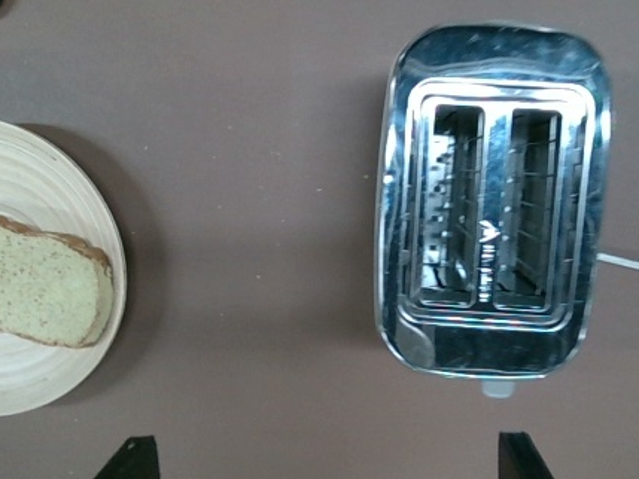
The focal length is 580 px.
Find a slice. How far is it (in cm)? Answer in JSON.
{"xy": [43, 283], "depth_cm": 58.3}
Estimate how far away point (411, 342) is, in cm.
40.9
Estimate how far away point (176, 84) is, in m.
0.571
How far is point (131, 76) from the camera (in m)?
0.573
